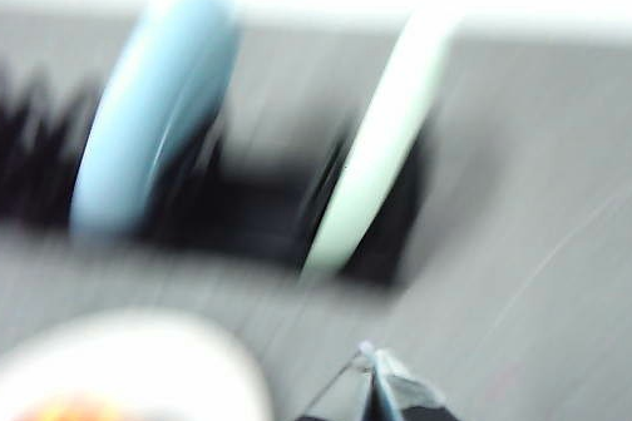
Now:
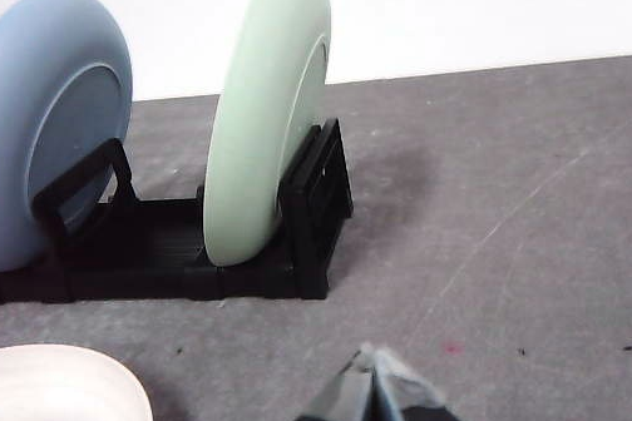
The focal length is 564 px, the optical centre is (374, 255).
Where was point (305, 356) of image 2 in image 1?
hidden
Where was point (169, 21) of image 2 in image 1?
out of view
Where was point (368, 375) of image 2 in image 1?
on the gripper
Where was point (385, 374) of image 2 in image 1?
on the gripper
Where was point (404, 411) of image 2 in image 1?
on the gripper
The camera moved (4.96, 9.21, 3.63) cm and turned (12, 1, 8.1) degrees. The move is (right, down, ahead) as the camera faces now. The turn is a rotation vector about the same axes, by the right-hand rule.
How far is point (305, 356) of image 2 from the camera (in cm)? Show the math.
In image 1: hidden, so can't triangulate
Depth by eye ≈ 31.8 cm
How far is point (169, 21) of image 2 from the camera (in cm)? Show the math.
In image 1: out of view, so can't triangulate
Depth by eye ≈ 74.8 cm
